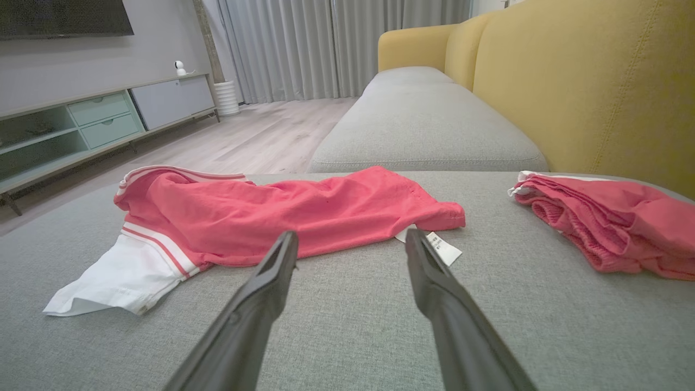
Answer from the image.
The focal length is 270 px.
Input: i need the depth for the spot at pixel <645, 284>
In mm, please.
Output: 204 mm
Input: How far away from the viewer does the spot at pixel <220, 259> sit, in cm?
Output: 25.5 cm
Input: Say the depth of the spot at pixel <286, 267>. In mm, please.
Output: 91 mm
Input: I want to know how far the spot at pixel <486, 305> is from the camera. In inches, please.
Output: 8.0 in
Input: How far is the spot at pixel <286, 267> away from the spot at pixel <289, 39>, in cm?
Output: 406.2 cm
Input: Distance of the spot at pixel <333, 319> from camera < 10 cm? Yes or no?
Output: No
